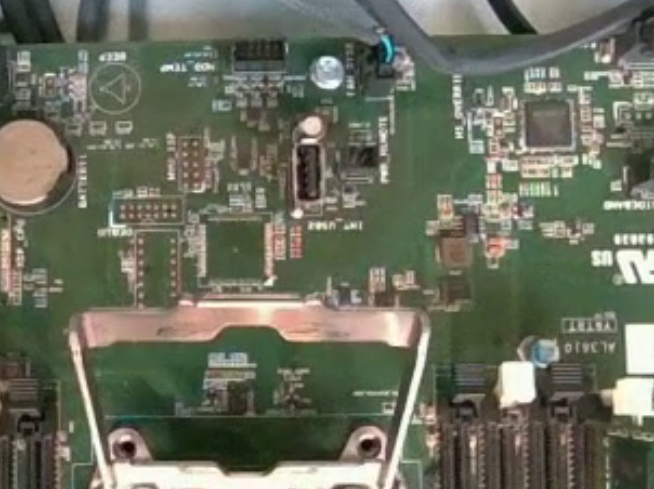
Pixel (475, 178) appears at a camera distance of 0.21 m.
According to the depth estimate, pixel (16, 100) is 0.20 m from the camera.
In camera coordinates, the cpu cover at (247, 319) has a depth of 0.20 m.
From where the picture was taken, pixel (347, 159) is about 0.20 m away.
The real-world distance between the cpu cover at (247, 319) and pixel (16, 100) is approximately 0.08 m.
